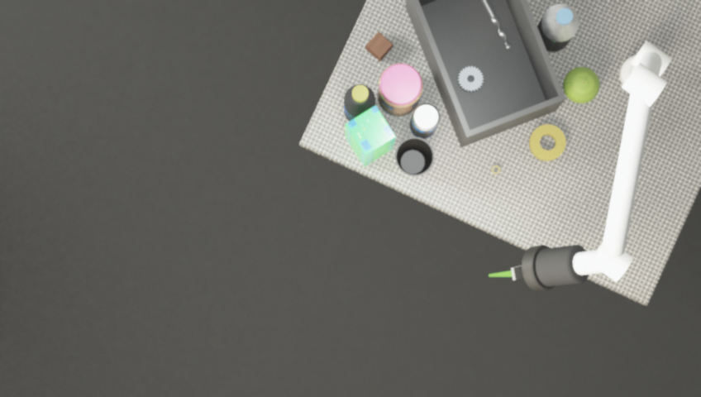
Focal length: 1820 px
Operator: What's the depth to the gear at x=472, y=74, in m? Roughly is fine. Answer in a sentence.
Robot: From where the picture was taken, the gear at x=472, y=74 is about 3.6 metres away.
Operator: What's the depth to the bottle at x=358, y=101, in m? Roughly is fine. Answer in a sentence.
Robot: From where the picture was taken, the bottle at x=358, y=101 is about 3.4 metres away.
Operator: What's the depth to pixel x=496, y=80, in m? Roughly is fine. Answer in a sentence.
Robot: From where the picture was taken, pixel x=496, y=80 is about 3.6 metres away.
